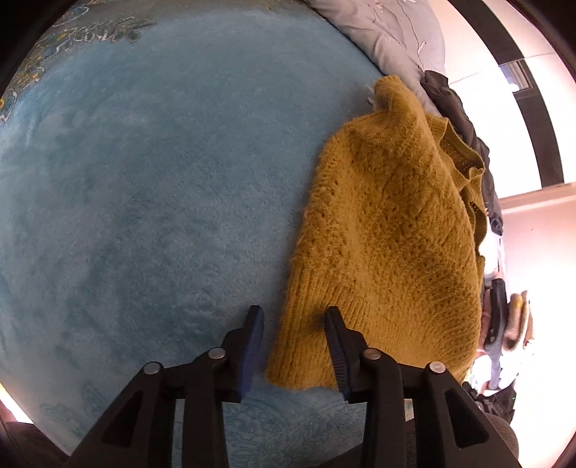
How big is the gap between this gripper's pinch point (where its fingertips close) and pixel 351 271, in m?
0.042

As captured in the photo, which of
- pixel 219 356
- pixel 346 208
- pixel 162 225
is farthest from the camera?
pixel 346 208

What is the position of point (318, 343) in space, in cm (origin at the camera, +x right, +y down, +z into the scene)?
(1.5, 5.4, 11.8)

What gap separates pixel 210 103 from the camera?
115 mm

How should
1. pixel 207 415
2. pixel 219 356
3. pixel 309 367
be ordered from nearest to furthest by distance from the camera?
pixel 207 415, pixel 219 356, pixel 309 367

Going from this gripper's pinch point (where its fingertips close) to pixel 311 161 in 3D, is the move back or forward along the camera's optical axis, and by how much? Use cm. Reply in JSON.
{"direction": "forward", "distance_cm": 2.5}

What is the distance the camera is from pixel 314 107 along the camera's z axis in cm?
17.2

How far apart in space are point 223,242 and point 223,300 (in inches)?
1.18

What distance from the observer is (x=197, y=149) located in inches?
4.27

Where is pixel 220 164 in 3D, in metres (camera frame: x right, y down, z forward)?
(-0.042, -0.049, 0.116)

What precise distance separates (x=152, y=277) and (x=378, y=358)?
10.3 cm

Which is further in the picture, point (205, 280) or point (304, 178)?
point (304, 178)

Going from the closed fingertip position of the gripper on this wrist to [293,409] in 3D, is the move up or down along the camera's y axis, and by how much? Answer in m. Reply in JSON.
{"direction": "down", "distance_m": 0.068}

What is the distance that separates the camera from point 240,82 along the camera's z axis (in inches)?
5.14

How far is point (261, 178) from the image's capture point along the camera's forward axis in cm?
13.0

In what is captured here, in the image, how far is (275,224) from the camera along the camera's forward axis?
0.429 ft

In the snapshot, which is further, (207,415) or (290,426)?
(290,426)

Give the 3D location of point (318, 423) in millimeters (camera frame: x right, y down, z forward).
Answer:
(19, 124, 120)

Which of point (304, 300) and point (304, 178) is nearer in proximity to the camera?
point (304, 300)

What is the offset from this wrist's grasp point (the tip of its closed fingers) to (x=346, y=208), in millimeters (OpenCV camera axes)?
(36, -61, 11)

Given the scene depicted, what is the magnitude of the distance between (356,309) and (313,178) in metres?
0.095

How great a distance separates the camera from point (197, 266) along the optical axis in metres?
0.102

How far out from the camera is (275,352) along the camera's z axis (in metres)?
0.114

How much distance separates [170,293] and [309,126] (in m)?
0.159

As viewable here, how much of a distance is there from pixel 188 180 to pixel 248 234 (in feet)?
0.149

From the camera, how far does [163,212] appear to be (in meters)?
0.095
